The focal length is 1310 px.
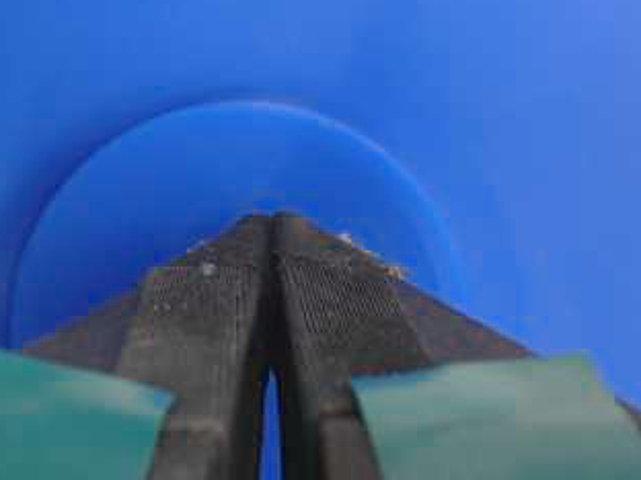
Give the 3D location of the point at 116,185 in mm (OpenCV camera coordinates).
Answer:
(-22, -6, 142)

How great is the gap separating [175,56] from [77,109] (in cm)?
1.2

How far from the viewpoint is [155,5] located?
14.0 cm

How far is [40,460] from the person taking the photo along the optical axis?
0.08m

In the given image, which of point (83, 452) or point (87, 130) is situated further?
point (87, 130)

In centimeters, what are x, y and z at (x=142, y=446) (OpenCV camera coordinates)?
(-1.1, 1.3, 8.0)

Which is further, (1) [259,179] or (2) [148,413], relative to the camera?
(1) [259,179]

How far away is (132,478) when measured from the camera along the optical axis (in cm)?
7.7

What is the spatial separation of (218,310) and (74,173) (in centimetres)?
3.7

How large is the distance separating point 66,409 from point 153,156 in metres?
0.06

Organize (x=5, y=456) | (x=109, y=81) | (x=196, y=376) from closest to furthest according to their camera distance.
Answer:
1. (x=5, y=456)
2. (x=196, y=376)
3. (x=109, y=81)

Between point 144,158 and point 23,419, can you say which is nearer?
point 23,419

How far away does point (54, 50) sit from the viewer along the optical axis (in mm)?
139

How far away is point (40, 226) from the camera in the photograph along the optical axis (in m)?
0.14

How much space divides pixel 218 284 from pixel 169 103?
0.03m

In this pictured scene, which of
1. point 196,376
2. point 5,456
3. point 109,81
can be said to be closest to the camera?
point 5,456

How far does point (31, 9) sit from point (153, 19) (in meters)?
0.01

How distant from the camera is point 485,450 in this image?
82 mm

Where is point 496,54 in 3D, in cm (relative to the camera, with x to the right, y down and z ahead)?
(1.9, -2.0, 14.4)

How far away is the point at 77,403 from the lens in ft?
0.28

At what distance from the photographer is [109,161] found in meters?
0.14

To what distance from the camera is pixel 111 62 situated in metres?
0.14
